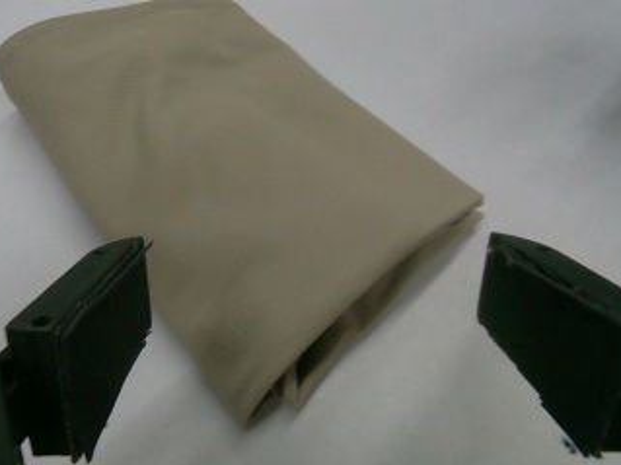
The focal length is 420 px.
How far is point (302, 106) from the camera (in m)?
0.18
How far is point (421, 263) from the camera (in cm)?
17.0
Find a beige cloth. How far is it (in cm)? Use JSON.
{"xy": [222, 160], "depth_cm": 15.4}
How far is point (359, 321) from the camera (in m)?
0.15
